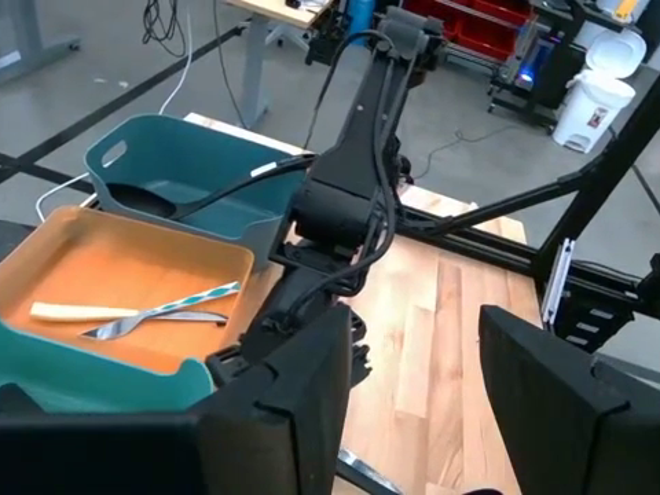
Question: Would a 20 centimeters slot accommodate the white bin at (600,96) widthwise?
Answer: no

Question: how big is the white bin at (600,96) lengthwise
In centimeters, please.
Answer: approximately 60.6 centimeters

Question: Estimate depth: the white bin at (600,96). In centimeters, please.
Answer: approximately 352.7 centimeters

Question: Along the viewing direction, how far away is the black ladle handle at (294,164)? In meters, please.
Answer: approximately 0.673 meters

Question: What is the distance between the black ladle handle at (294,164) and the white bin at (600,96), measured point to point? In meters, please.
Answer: approximately 3.606 meters

